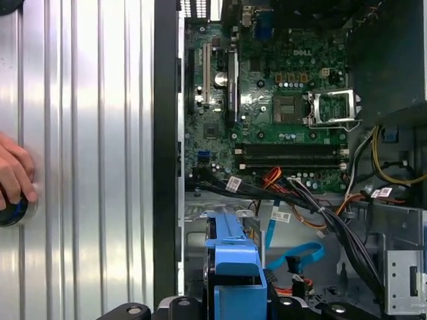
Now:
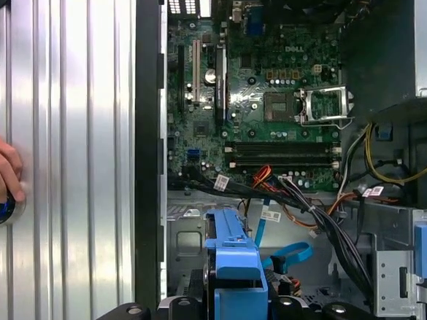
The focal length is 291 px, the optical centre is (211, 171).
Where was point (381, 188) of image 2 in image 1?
[389, 189]
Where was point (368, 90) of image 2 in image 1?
[376, 93]
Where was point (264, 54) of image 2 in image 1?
[273, 57]
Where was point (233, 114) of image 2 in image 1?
[243, 117]
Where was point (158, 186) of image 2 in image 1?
[176, 187]
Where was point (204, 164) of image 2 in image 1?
[214, 165]
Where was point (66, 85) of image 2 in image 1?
[77, 86]
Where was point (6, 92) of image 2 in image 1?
[18, 94]
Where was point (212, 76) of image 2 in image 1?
[222, 79]
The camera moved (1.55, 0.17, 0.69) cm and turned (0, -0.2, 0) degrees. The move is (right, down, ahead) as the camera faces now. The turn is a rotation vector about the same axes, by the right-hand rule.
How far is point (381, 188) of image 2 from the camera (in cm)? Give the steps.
In image 1: (389, 189)
Lens distortion: small
With the camera's turn undone = (389, 189) rotated by (0, 0.2, 0) degrees = (390, 189)
Parallax in x = 390 - 381 = 9 px, too small to triangulate
Depth ≈ 32.2 cm
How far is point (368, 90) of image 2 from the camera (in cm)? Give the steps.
In image 1: (376, 93)
Lens distortion: small
With the camera's turn undone = (376, 93) rotated by (0, 0.2, 0) degrees = (377, 93)
Parallax in x = 377 - 368 = 9 px, too small to triangulate
Depth ≈ 34.9 cm
